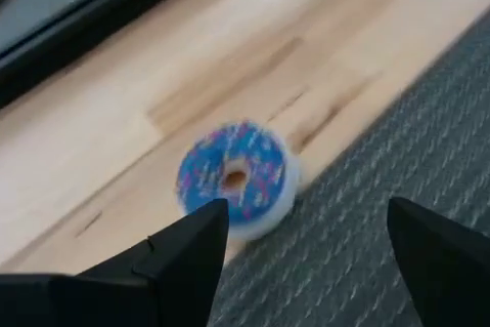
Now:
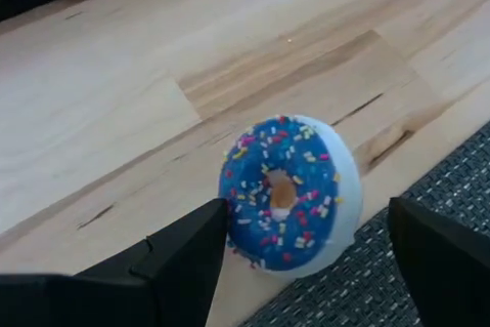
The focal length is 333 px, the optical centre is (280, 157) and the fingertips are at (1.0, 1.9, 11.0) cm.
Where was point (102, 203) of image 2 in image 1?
[92, 214]
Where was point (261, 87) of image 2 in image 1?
[210, 102]
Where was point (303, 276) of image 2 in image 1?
[258, 237]
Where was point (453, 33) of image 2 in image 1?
[368, 23]
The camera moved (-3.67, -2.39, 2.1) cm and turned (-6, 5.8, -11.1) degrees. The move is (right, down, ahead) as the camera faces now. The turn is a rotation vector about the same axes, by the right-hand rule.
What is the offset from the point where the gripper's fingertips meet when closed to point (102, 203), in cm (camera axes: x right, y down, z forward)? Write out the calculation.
Same point in image 1: (92, 214)
Lens distortion: small
With the camera's turn undone = (92, 214) rotated by (6, -5.8, 11.1) degrees = (42, 139)
Parallax in y = 139 − 203 = -64 px
Pixels from centre = 139 − 157 = -18 px
Depth = (focal length × move down − pixels from centre × move ahead) / parallax = (333 × (-2.39) − (-18) × 2.1) / (-64) = (-795.87 − (-37.8)) / (-64) = -758.07 / (-64) = 11.8 cm
Right of the camera = (x − centre x) × depth / focal length = (102 − 280) × 11.8 / 333 = -6.3 cm
Down from the camera = (y − centre y) × depth / focal length = (203 − 157) × 11.8 / 333 = 1.6 cm
From the fingertips = (right, down, depth) − fingertips = (-6.3, 1.6, 11.8) − (1.0, 1.9, 11.0) = (-7.3, -0.3, 0.8) cm
Would closing now pinch that exact spot? no
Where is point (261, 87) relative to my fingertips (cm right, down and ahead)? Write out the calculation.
Same point in image 1: (210, 102)
Lens distortion: small
With the camera's turn undone = (210, 102) rotated by (6, -5.8, 11.1) degrees = (188, 47)
Parallax in x = 188 − 261 = -73 px
Pixels from centre = 188 − 280 = -92 px
Depth = (focal length × move right − pixels from centre × move ahead) / parallax = (333 × (-3.67) − (-92) × 2.1) / (-73) = (-1222.11 − (-193.2)) / (-73) = -1028.91 / (-73) = 14.1 cm
Right of the camera = (x − centre x) × depth / focal length = (261 − 280) × 14.1 / 333 = -0.8 cm
Down from the camera = (y − centre y) × depth / focal length = (87 − 157) × 14.1 / 333 = -3.0 cm
From the fingertips = (right, down, depth) − fingertips = (-0.8, -3.0, 14.1) − (1.0, 1.9, 11.0) = (-1.8, -4.9, 3.1) cm
Would closing now pinch that exact spot? no
